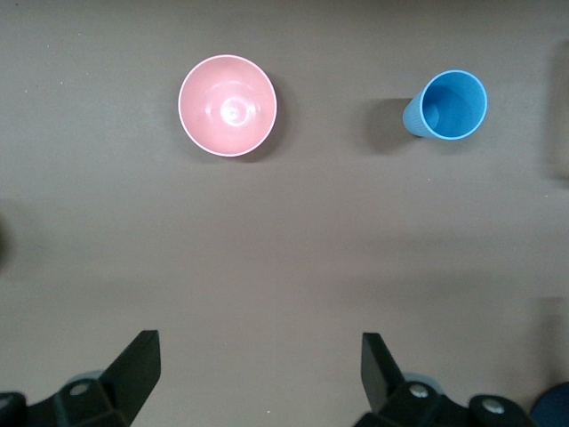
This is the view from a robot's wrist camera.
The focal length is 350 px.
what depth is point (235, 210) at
The camera is separated from point (235, 210) by 0.542 m.

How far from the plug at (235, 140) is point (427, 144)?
I don't see the plug anywhere in the frame.

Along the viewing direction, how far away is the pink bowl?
The pink bowl has a depth from the camera of 0.509 m.

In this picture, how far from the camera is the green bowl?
I don't see the green bowl anywhere in the frame.

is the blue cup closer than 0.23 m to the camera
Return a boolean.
False

